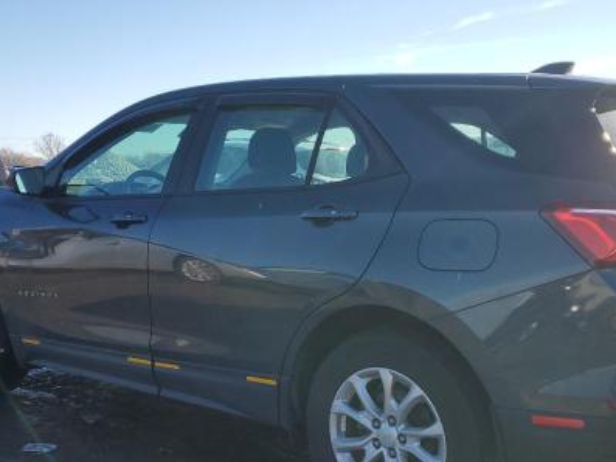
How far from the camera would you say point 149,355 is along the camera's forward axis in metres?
4.07

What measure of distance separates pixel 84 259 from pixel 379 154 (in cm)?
184

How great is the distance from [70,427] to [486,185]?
2.87 meters

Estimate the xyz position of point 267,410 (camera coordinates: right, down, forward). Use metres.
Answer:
(-0.18, 0.78, 3.59)

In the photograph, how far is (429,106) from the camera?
10.9 feet

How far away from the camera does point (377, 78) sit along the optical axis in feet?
11.6

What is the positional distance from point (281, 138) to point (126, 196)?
982mm

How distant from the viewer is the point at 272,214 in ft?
11.7

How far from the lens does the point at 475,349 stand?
2.91 meters

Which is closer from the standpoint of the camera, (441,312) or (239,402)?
(441,312)

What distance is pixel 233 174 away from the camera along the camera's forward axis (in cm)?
390

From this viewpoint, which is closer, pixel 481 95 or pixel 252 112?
pixel 481 95

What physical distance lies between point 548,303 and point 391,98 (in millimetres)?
1123

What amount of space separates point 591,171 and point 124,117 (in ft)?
8.48

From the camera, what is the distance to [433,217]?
3.08 m

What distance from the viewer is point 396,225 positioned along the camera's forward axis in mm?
3151

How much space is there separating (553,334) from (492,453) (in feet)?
1.80

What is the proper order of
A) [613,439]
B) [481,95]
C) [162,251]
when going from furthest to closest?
[162,251]
[481,95]
[613,439]

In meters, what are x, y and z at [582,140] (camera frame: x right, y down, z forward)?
(1.00, -0.33, 2.99)

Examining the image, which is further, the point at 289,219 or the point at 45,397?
the point at 45,397

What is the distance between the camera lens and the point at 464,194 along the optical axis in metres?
3.05

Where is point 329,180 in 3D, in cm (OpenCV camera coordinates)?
(9, -21, 349)

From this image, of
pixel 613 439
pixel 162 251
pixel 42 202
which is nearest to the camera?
pixel 613 439
